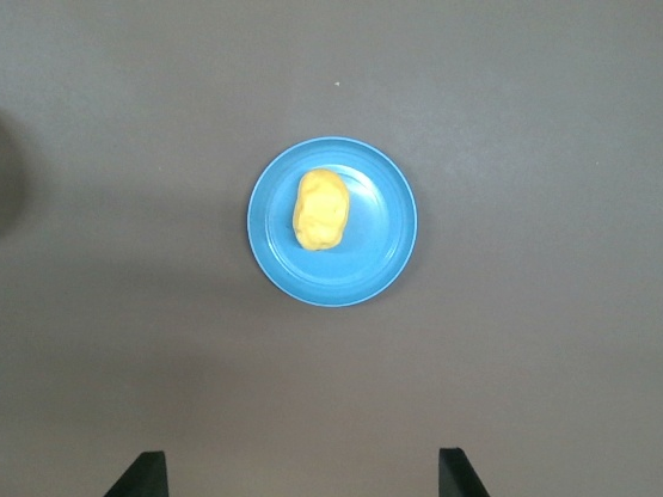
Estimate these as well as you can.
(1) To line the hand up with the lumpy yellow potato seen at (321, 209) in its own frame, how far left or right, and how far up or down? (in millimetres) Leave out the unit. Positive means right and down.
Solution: (1, -106)
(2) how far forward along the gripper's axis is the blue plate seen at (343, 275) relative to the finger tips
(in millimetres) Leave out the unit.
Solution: 413
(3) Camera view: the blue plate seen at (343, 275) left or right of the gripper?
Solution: right
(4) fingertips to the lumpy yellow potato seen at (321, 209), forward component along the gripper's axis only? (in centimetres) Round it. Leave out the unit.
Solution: 36
